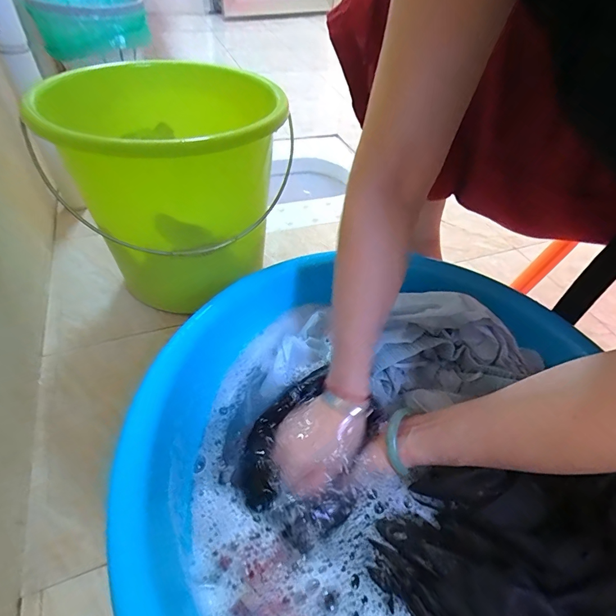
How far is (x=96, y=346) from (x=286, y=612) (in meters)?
0.448

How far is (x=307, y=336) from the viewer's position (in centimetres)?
46.2

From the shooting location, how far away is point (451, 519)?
331 mm

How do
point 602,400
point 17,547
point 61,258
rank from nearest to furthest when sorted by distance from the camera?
point 602,400
point 17,547
point 61,258

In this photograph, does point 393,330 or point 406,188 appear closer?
point 406,188

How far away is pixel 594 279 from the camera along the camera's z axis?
1.406 ft

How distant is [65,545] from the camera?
15.41 inches

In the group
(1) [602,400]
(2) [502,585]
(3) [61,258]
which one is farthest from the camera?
(3) [61,258]

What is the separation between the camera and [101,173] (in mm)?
368

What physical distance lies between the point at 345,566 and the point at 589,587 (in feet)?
0.583

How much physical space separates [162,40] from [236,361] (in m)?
1.846

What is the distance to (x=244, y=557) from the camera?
32.3cm

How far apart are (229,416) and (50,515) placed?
0.219 metres

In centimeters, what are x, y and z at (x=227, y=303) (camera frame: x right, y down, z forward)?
(-9.1, -0.5, 41.7)

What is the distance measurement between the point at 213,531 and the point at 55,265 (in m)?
0.561

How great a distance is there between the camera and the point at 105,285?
2.119 feet

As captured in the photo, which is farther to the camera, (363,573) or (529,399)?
(363,573)

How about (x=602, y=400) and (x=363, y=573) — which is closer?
(x=602, y=400)

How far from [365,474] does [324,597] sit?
108 mm

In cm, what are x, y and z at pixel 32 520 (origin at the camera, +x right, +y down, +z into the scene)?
(-29.9, 23.0, 40.0)

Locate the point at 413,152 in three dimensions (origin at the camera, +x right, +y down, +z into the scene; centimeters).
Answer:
(8.4, -12.3, 29.1)

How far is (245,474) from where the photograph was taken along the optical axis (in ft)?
1.248

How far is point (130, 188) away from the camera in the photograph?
39.5 cm
